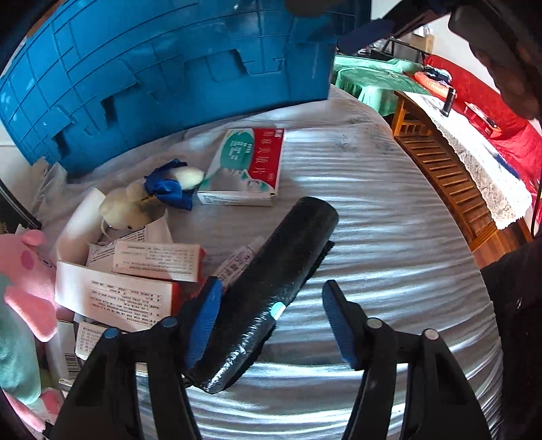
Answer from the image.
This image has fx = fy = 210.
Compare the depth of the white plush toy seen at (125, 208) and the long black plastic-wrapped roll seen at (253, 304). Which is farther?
the white plush toy

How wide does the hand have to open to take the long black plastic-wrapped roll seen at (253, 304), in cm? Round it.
approximately 3 centimeters

